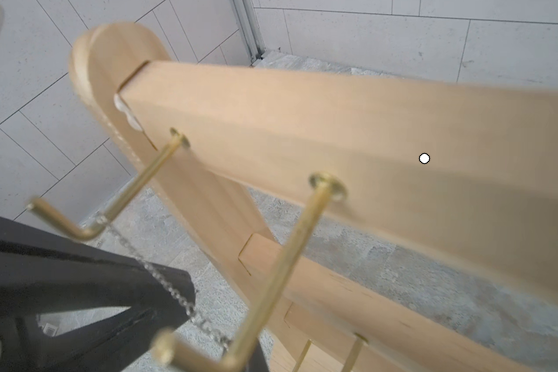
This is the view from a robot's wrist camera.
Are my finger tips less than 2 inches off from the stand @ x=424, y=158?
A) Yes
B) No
B
